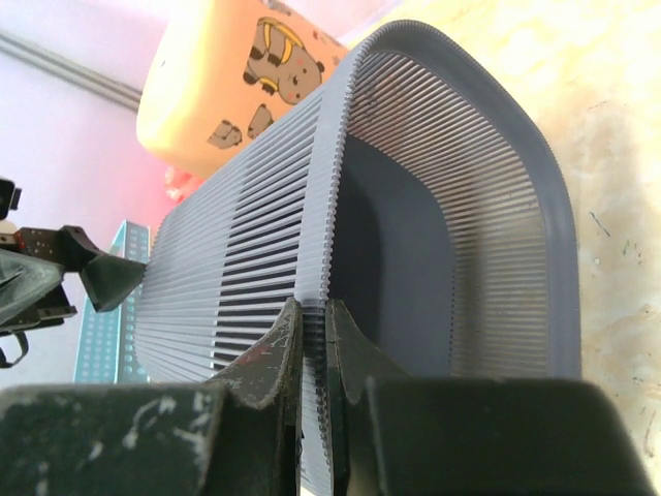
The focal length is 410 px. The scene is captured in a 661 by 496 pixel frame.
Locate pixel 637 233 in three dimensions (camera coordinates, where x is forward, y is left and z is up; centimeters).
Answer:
(27.5, -21.1, 1.3)

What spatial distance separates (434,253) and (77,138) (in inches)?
30.78

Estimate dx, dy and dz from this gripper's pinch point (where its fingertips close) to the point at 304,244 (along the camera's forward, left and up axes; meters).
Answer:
(0.005, 0.006, 0.023)

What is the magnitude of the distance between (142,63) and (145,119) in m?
0.426

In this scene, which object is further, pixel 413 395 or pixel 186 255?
pixel 186 255

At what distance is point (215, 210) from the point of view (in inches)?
10.21

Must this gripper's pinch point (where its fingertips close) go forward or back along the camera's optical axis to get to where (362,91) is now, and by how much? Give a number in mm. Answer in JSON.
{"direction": "forward", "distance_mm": 64}

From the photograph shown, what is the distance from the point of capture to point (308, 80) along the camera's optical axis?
0.398 meters

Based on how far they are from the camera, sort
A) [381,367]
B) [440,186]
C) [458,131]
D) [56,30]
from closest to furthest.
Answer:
[381,367]
[458,131]
[440,186]
[56,30]

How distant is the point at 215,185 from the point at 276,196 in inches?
3.95

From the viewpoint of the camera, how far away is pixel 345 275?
27.8cm

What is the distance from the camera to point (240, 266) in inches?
8.01

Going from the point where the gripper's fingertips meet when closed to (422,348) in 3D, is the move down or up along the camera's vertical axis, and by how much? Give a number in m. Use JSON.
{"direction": "down", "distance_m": 0.050}

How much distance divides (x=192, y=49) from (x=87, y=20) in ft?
1.556

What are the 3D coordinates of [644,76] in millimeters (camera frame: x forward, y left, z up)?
(296, -233, 129)

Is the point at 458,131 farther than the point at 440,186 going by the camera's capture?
No

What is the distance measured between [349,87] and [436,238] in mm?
164

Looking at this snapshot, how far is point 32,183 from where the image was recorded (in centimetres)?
72.6

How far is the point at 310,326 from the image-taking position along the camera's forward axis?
113 mm

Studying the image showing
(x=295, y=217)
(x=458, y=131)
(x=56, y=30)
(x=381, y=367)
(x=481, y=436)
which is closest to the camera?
(x=481, y=436)

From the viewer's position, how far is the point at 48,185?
2.432ft

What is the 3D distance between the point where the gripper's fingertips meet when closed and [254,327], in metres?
0.042

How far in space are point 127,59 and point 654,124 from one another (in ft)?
2.681

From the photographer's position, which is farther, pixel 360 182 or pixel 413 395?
pixel 360 182

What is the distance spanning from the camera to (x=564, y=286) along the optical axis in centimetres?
26.4

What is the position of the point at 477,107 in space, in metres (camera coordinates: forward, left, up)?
(0.235, -0.086, 0.084)

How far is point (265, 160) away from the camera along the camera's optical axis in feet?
0.697
